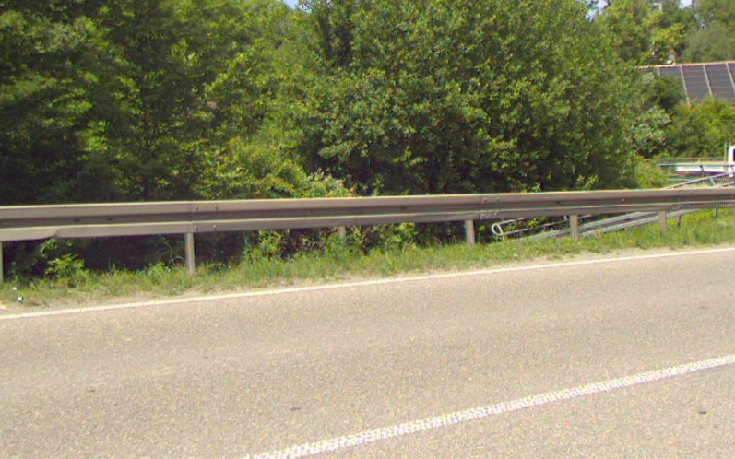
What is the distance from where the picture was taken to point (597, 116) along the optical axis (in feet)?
76.4

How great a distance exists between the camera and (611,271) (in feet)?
33.1

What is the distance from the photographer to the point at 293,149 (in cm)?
2316

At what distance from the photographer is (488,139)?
22010 mm

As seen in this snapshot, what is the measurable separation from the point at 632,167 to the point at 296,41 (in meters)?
12.9

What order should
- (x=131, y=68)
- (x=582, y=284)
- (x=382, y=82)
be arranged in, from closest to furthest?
(x=582, y=284)
(x=131, y=68)
(x=382, y=82)

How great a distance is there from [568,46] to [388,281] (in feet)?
54.8

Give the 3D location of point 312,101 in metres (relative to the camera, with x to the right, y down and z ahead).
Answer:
(-1.41, -3.08, 22.56)

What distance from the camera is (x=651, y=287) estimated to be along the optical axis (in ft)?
30.1

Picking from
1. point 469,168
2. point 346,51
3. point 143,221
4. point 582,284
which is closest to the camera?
point 143,221

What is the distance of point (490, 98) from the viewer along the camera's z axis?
22558 millimetres

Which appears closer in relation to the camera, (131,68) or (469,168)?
(131,68)

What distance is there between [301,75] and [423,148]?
3532mm

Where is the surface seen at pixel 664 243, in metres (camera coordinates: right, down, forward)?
(3.87, 0.15, 12.63)

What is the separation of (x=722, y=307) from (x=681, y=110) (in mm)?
55081

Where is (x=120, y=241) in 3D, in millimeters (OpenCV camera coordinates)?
(-3576, 178, 12894)

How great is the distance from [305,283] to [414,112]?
12973 mm

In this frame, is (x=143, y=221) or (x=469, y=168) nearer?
(x=143, y=221)

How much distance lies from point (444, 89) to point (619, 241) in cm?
842

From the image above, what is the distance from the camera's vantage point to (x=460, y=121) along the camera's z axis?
22476 mm

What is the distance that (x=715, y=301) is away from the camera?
341 inches

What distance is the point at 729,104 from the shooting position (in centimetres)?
6282

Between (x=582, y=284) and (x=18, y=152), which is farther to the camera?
(x=18, y=152)
